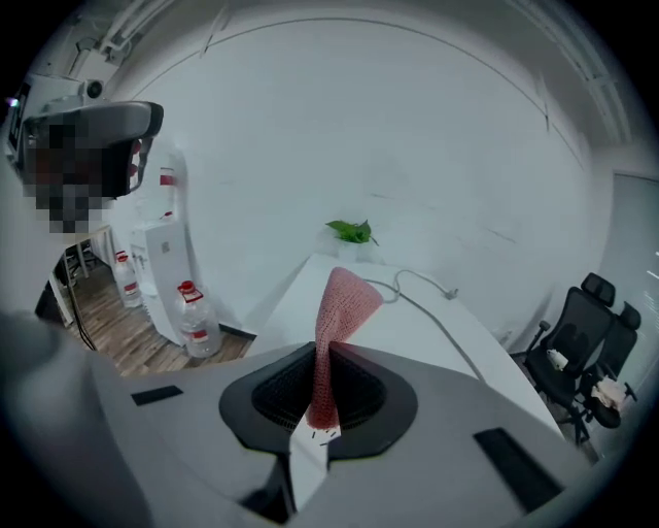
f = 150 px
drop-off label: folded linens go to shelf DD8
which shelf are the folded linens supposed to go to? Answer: they should go to shelf DD8.
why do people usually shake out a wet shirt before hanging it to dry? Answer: it helps get the wrinkles out so the shirt dries smoother.
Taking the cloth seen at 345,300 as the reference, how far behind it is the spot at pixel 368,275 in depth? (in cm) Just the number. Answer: 47.2
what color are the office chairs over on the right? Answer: black
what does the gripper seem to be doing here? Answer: picking up or moving a cloth
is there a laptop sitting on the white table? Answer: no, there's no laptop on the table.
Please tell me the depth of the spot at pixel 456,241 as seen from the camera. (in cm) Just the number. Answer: 66.9
